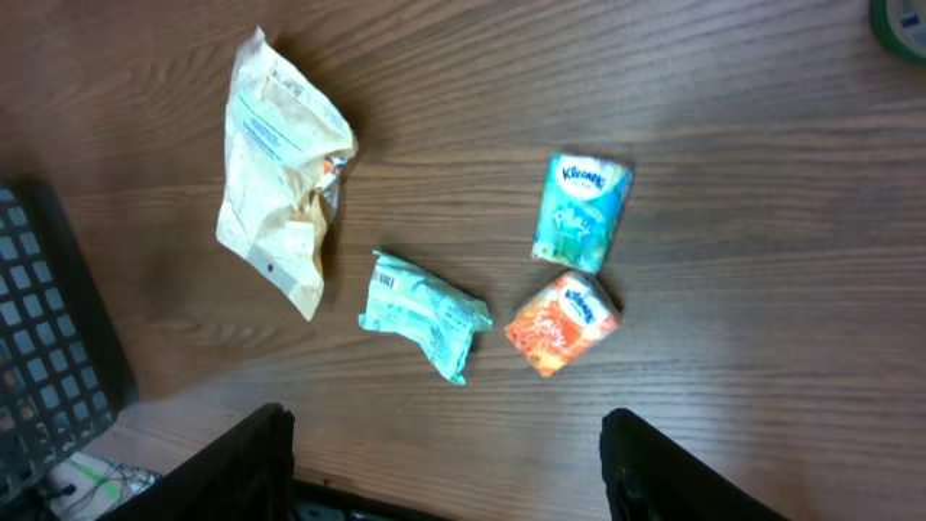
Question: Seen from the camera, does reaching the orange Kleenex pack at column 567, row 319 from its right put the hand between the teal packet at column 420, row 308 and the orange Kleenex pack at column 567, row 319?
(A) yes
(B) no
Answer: (B)

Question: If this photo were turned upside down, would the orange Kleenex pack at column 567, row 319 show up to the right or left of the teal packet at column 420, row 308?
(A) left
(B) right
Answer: (A)

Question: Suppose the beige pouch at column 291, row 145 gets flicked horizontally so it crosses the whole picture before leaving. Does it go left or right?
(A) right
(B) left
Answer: (A)

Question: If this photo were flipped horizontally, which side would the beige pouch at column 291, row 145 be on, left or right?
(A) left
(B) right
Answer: (B)

